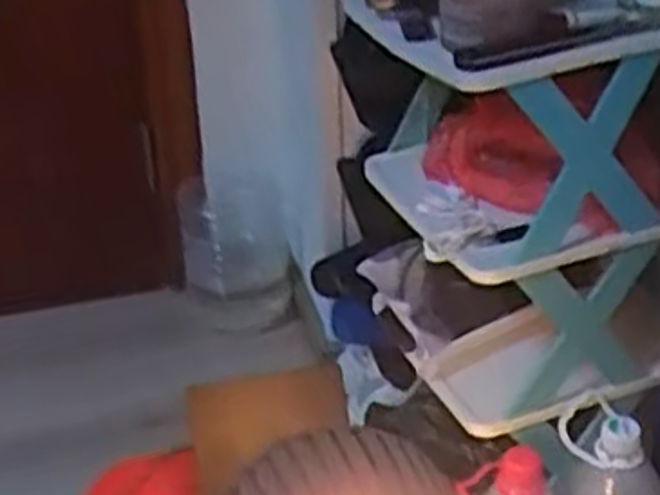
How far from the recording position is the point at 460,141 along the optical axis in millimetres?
908

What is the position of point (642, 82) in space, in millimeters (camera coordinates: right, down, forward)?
(236, -125, 814)

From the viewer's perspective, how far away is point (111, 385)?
4.647 ft

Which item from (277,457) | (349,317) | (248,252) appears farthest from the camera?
(248,252)

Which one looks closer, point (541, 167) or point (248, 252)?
point (541, 167)

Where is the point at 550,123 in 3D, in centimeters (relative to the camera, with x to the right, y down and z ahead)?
(16.6, -9.3, 81.7)

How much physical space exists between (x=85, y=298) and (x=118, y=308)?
4.9 centimetres

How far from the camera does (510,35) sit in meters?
0.771

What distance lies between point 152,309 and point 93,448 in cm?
24.1

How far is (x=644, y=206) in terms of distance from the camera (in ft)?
2.825

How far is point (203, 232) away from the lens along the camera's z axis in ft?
4.702

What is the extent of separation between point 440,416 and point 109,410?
487 mm

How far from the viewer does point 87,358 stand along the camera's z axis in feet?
4.736

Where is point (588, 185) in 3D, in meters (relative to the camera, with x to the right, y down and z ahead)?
(0.200, -0.048, 0.839)

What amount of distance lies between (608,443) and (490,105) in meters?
0.294

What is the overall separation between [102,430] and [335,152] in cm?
44.5

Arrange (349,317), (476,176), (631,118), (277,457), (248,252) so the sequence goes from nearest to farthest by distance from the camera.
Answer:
(277,457), (631,118), (476,176), (349,317), (248,252)

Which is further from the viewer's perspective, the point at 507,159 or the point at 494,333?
the point at 494,333

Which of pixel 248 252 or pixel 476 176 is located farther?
pixel 248 252

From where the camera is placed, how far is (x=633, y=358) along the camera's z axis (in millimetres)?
930

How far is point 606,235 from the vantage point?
85.7 cm

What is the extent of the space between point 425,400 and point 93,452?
1.429 feet

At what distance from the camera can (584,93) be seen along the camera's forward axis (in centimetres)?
80.4
